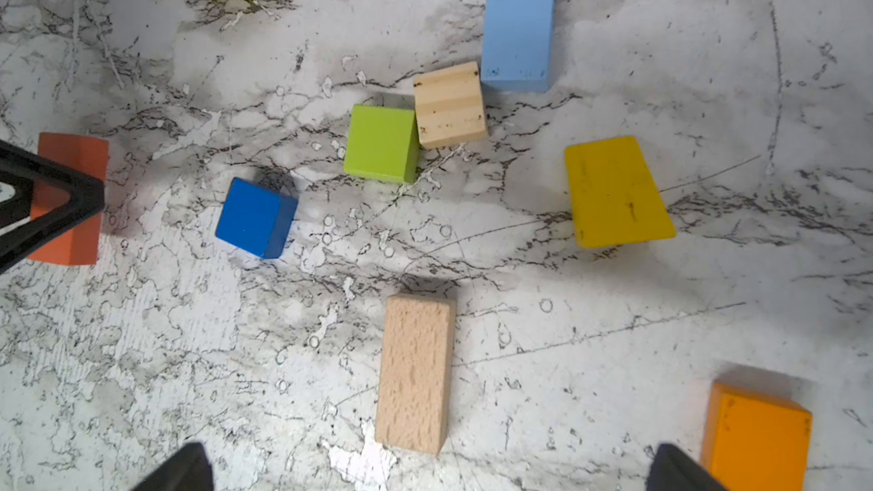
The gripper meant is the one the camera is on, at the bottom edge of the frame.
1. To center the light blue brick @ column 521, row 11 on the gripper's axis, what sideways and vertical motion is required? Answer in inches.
right: 1.6 in, up: 2.9 in
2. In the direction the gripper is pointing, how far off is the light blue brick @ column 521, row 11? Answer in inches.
roughly 5.7 in
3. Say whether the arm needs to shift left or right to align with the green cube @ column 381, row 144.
left
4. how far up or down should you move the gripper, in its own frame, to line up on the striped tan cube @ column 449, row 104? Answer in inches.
up: 1.5 in
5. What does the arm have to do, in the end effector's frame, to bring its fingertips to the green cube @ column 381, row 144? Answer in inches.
left: 0.8 in, up: 0.9 in, forward: 5.2 in
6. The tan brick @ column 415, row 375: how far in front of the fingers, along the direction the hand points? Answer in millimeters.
roughly 81 mm
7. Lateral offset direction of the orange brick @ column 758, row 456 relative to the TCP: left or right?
right
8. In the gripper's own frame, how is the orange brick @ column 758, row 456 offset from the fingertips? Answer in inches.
right: 4.6 in, down: 2.2 in, forward: 1.7 in
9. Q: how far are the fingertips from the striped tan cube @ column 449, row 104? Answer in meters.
roughly 0.140 m
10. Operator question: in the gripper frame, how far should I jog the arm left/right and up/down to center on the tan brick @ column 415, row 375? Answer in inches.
left: 0.2 in, down: 2.2 in
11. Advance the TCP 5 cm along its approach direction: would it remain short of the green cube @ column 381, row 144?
yes
